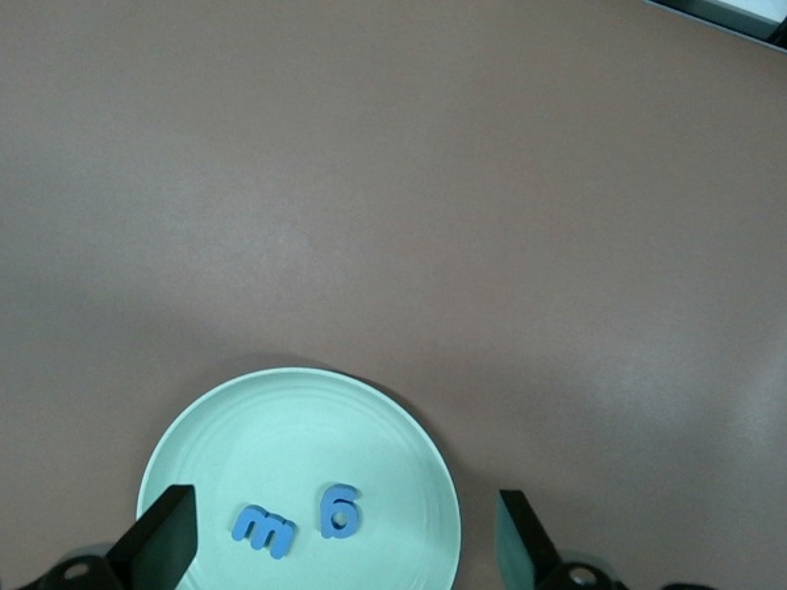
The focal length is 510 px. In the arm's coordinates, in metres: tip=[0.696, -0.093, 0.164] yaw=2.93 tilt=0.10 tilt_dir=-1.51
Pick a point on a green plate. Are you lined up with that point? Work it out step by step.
Green plate: at (217, 435)
Going straight down, the gripper lands at: (370, 422)
Offset right in the image ≈ -0.100 m
Offset up in the image ≈ -0.008 m
Image right, in the arm's axes = (cos(yaw), sin(yaw)) = (cos(2.93), sin(2.93)) = (-0.978, 0.210)
Image up, in the arm's axes = (-sin(yaw), cos(yaw)) = (-0.210, -0.978)
Move = offset right × image right + offset up × image up = -0.100 × (-0.978, 0.210) + (-0.008) × (-0.210, -0.978) = (0.099, -0.013) m
Goal = tip + move = (0.696, -0.093) + (0.099, -0.013) = (0.795, -0.106) m
Length of the move = √(0.099² + (-0.013)²) = 0.100 m
Lined up (within 0.02 m)? 0.100 ≥ 0.02, so no
